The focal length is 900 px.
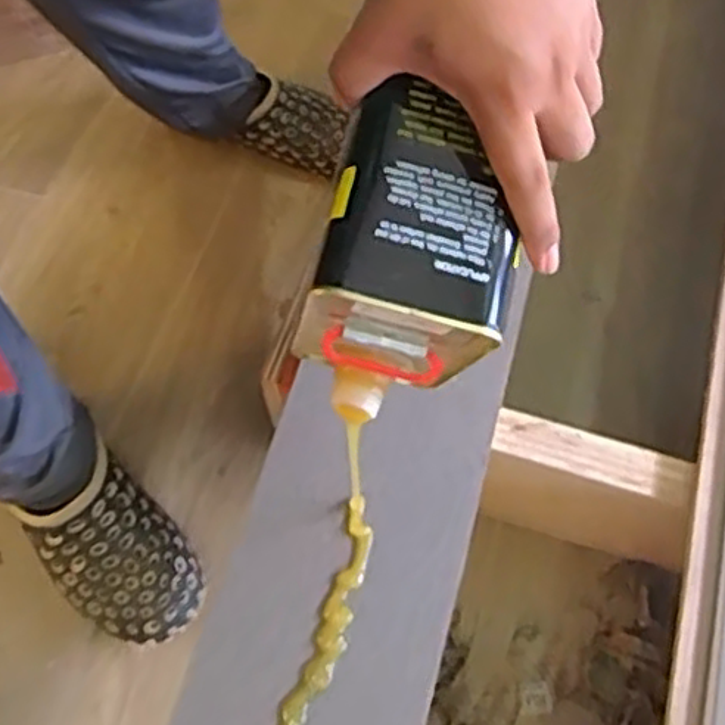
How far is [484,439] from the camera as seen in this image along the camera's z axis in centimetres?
70.7

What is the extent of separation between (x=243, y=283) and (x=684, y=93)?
2.021 ft

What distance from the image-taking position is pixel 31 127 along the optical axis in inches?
42.66

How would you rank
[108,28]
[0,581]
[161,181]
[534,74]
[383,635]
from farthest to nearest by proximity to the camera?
[161,181]
[0,581]
[108,28]
[383,635]
[534,74]

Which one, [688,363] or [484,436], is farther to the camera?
[688,363]

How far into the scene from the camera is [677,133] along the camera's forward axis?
1.102m

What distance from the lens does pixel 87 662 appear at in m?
0.876

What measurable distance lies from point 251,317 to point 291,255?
86mm

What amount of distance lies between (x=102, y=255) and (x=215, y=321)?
15.7 cm

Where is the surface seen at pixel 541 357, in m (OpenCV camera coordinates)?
(0.201, -0.008, 1.007)

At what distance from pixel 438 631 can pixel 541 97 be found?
1.352 ft

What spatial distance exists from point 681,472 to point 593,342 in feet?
0.997

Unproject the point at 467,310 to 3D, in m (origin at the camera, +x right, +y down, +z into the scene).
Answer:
(0.046, -0.023, 0.389)

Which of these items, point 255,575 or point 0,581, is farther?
point 0,581

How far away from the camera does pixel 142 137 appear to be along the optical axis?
1095mm

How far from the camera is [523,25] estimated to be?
1.147 ft

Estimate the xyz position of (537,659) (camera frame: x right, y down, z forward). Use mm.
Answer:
(162, 268, 868)

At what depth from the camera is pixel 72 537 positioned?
0.861m

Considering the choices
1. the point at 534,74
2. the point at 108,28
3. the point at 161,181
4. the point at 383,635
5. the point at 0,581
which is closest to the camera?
the point at 534,74

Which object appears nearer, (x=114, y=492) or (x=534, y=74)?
(x=534, y=74)

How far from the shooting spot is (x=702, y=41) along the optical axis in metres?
1.129

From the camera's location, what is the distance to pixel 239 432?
37.96 inches

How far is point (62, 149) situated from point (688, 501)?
80.5cm
